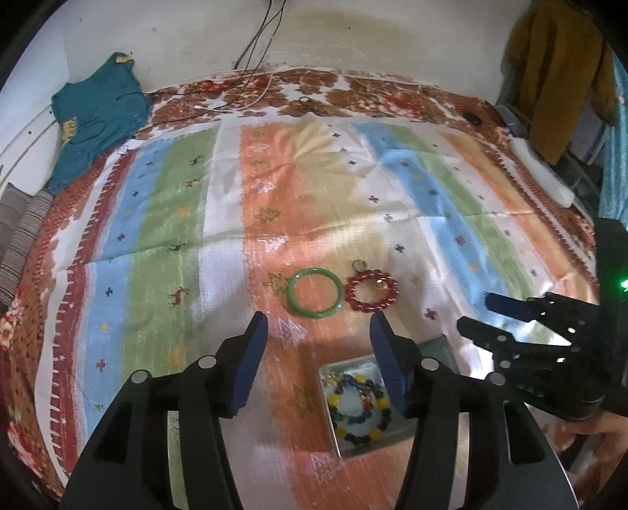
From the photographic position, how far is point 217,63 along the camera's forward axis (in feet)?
2.073

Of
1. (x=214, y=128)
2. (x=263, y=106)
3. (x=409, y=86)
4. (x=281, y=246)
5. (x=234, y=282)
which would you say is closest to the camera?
(x=234, y=282)

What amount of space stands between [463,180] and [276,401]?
0.625 metres

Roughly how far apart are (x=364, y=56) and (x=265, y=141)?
0.670 metres

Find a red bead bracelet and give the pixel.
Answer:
(371, 290)

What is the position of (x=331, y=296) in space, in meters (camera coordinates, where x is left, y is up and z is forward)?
(-0.016, -0.049, 0.308)

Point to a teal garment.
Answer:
(94, 114)

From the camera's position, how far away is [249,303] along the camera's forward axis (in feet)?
0.926

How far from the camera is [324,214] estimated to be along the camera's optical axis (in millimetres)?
378

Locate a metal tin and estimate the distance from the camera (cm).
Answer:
(432,348), 21.8 cm

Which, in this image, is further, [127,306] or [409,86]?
[409,86]

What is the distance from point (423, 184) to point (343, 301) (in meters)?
0.328

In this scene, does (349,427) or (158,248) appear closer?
(349,427)

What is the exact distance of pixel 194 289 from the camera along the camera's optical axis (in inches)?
10.97

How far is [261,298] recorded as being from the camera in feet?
0.947

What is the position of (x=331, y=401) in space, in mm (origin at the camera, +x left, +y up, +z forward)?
(-14, -155, 229)

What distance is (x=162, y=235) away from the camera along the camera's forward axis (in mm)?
323

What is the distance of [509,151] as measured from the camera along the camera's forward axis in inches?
29.34

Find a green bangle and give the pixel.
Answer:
(313,289)

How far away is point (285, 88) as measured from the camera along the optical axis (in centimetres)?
67.7

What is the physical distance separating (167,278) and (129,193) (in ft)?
0.861
